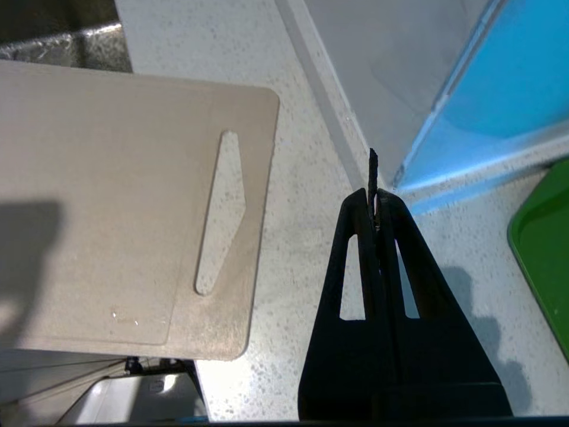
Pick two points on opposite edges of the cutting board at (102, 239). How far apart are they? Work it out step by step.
Actual size: about 25.1 cm
Edge pixels: (92, 352), (118, 74)
Size in the image = sqrt((118 - 92)^2 + (352 - 74)^2) = 279 px
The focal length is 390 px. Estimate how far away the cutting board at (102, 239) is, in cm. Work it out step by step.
Depth = focal length * actual size / size in the image = 390 * 25.1 / 279 = 35.1 cm
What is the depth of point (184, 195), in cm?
33.7
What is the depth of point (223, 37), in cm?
39.7
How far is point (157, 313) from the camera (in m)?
0.305
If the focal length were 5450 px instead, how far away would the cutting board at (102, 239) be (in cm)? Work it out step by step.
Depth = focal length * actual size / size in the image = 5450 * 25.1 / 279 = 490.3 cm
